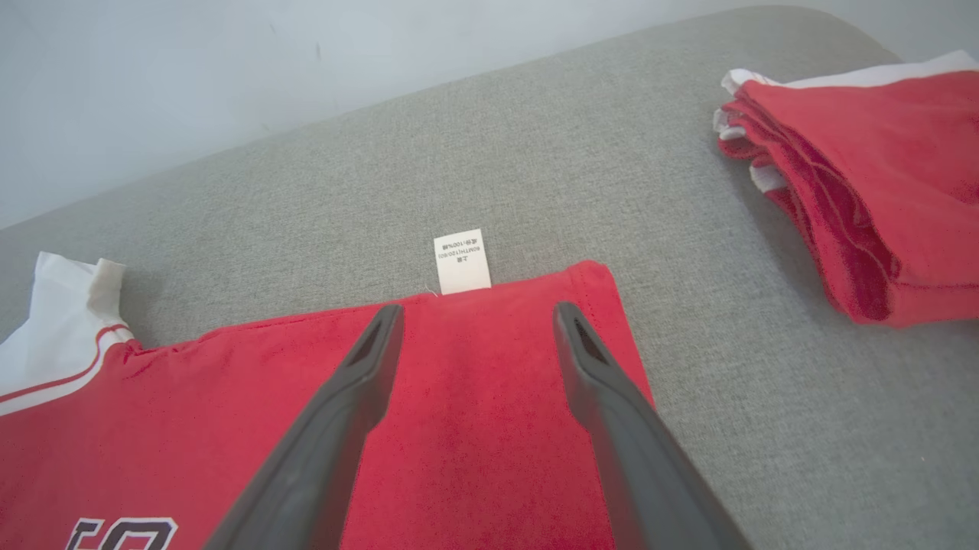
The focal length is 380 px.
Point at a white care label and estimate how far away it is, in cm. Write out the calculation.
Pixel: (460, 249)
Opposite edges: (437, 265), (485, 257)
Size in the image = sqrt((485 - 437)^2 + (265 - 257)^2) = 49 px
Physical size: about 2.7 cm
Depth = focal length * physical size / size in the image = 380 * 2.7 / 49 = 20.9 cm
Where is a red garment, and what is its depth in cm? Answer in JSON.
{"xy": [872, 147], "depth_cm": 15.2}
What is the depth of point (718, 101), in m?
0.248
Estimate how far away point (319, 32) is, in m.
0.412
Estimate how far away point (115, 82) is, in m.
0.415
